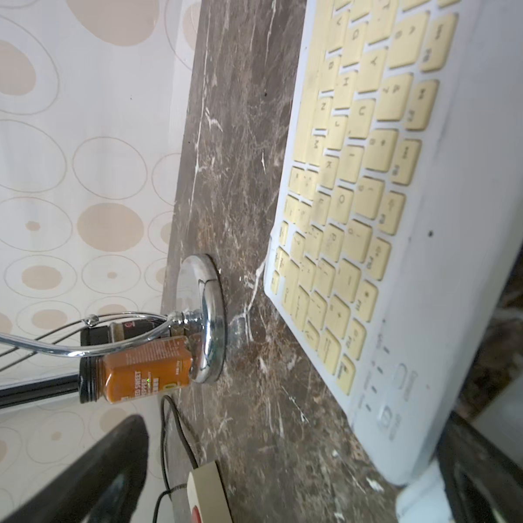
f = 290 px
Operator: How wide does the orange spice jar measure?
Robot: 48 millimeters.
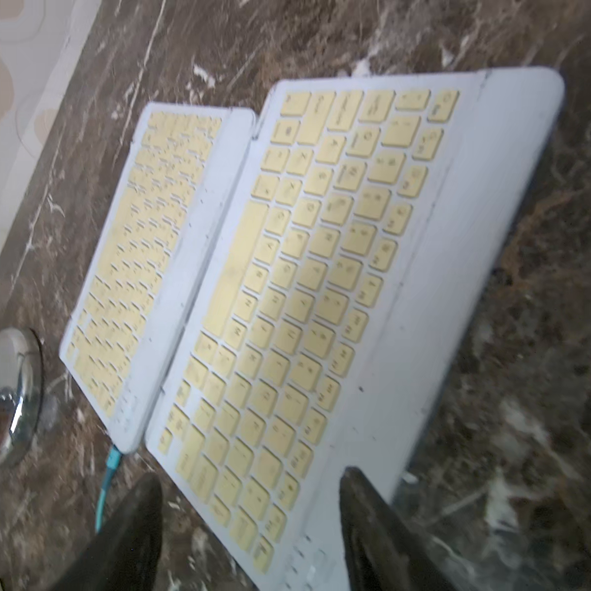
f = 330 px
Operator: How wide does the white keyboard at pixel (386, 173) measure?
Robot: 149 millimeters.
